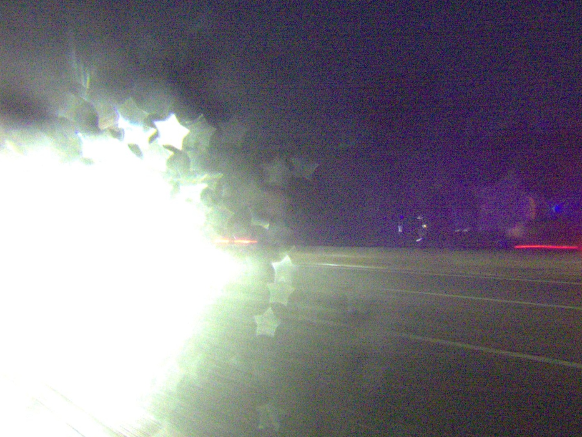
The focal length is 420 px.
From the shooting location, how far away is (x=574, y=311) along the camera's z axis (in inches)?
284

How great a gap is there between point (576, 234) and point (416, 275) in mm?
11510

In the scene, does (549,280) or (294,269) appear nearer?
(549,280)

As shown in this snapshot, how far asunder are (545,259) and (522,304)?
16.8 feet

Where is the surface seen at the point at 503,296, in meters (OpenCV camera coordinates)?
(4.45, 1.59, 8.57)

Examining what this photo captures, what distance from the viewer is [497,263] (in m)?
12.9

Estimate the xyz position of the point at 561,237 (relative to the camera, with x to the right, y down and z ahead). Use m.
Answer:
(13.04, 0.89, 19.75)

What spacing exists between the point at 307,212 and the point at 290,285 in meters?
62.1

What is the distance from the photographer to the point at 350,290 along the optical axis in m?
10.1

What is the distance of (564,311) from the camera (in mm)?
7197

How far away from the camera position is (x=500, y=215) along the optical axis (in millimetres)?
38669

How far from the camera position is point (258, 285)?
11299 millimetres

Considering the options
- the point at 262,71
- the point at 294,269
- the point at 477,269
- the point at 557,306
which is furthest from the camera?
the point at 294,269

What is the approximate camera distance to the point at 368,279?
12.4 m

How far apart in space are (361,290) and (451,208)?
231 feet

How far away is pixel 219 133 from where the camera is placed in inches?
96.9

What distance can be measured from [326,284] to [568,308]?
5602mm

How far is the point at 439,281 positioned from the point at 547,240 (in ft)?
40.5

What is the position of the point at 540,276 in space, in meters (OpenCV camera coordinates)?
(7.27, 1.62, 11.92)

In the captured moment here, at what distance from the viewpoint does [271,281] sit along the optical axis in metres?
12.1

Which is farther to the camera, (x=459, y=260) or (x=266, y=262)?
(x=266, y=262)

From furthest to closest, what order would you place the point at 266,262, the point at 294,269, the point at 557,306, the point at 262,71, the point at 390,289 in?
1. the point at 266,262
2. the point at 294,269
3. the point at 390,289
4. the point at 557,306
5. the point at 262,71

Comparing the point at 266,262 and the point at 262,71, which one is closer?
the point at 262,71
